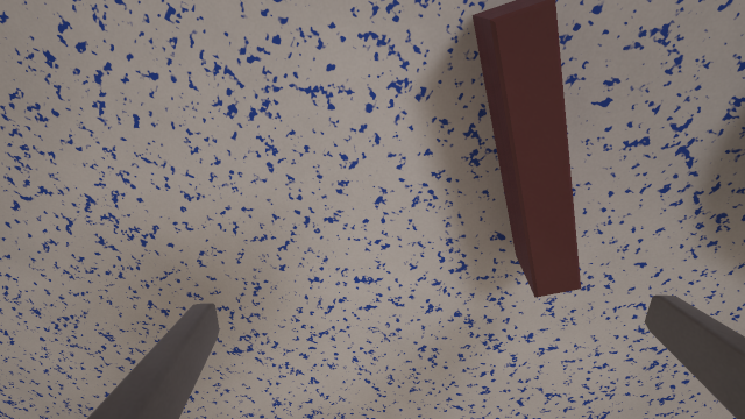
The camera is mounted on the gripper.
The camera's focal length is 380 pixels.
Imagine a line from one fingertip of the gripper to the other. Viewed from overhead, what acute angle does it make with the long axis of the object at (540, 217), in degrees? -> 72 degrees
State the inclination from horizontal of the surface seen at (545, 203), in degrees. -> 0 degrees
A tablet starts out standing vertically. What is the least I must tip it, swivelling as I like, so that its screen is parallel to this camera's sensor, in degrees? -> 61 degrees
